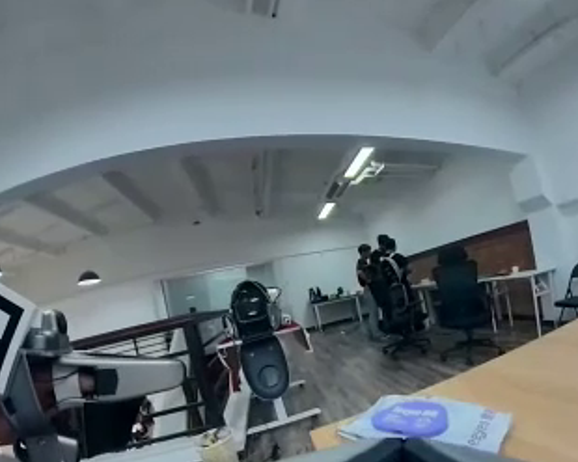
the spot at [534, 241] depth from viewpoint:
8 feet
the spot at [467, 95]-the wipe pack @ [424, 423] closer to camera:
The wipe pack @ [424, 423]
Euclidean distance the wipe pack @ [424, 423] to the spot at [534, 241]:
12 feet
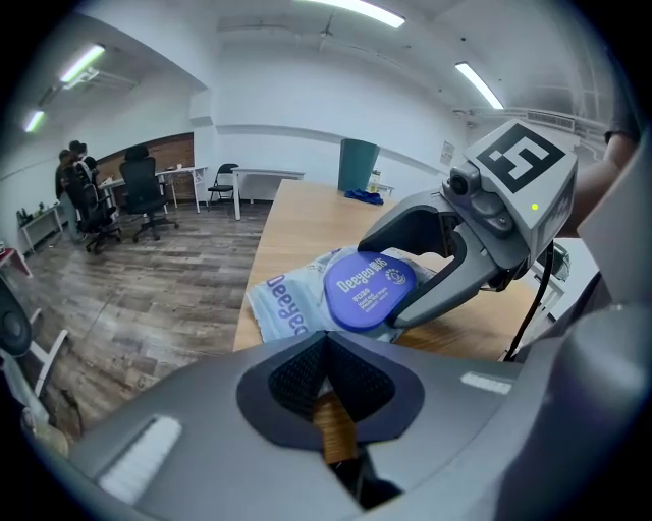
the spot at [196, 290] depth from viewpoint:
3 feet
the spot at [400, 262]-the lid @ [360, 296] closer to camera:
The lid @ [360, 296]
Euclidean distance the lid @ [360, 296] to the spot at [207, 177]:
11 feet
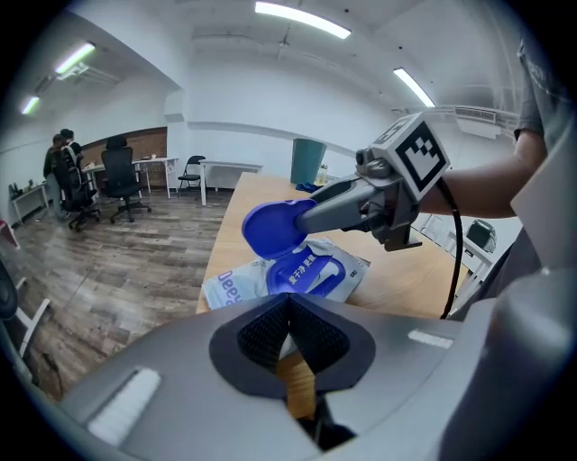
the spot at [232, 173] depth from viewpoint:
9 feet
the spot at [354, 237]-the pack @ [337, 271] closer to camera:
The pack @ [337, 271]
Euclidean distance the spot at [335, 107] to the pack @ [337, 271]:
12 feet
